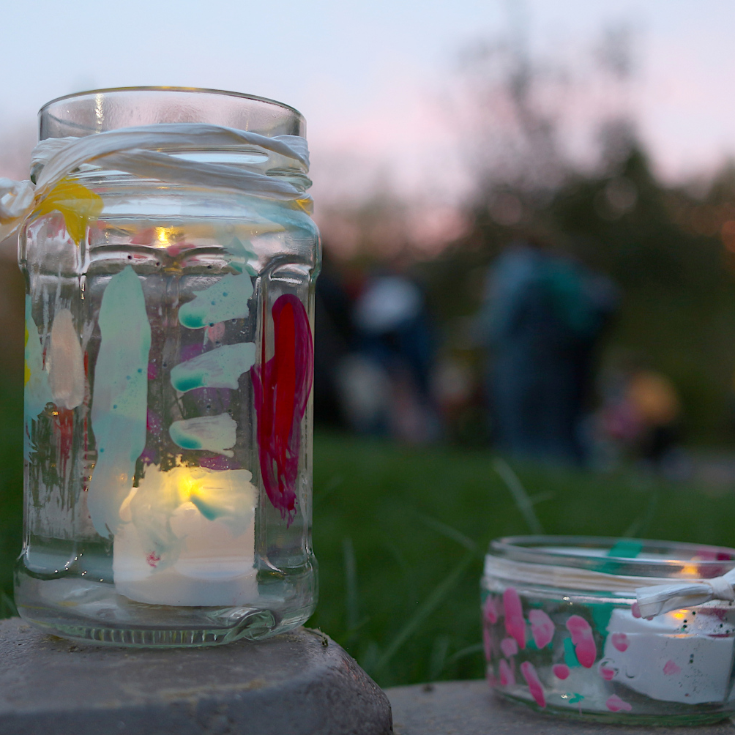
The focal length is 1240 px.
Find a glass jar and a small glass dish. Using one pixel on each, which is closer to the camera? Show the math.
Glass jar: at (170, 383), depth ≈ 31.5 cm
Small glass dish: at (607, 642), depth ≈ 34.8 cm
Depths: 31.5 < 34.8
Closer to the camera: glass jar
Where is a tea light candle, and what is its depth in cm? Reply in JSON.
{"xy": [188, 538], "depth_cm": 30.6}
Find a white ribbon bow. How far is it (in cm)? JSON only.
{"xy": [134, 162], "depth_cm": 31.2}
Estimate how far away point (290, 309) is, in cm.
32.9
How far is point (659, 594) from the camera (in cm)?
33.6
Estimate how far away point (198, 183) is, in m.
0.315
